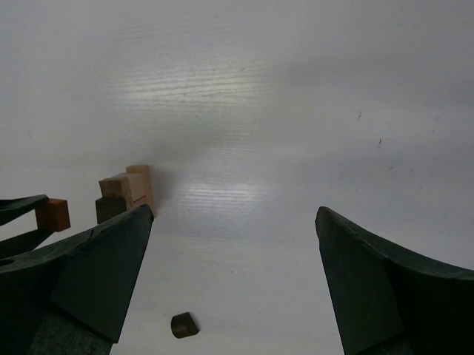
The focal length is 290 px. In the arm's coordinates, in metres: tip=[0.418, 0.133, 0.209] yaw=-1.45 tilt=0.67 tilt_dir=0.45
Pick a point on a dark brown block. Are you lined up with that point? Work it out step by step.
Dark brown block: pixel (52, 214)
Where the gripper would land if lowered straight down: (282, 152)
Gap right in the picture ≈ -0.209 m
Gap up in the picture ≈ -0.050 m
Picture right, in the arm's axes = (cos(yaw), sin(yaw)) = (cos(-1.45), sin(-1.45)) = (0.121, -0.993)
Picture up, in the arm's axes = (-sin(yaw), cos(yaw)) = (0.993, 0.121)
Move = gap right × picture right + gap up × picture up = -0.209 × (0.121, -0.993) + (-0.050) × (0.993, 0.121) = (-0.075, 0.201) m
Target = tip + move = (0.418, 0.133) + (-0.075, 0.201) = (0.343, 0.334) m
Distance to move = √((-0.075)² + 0.201²) = 0.215 m
Lined up (within 0.02 m)? 0.215 ≥ 0.02, so no
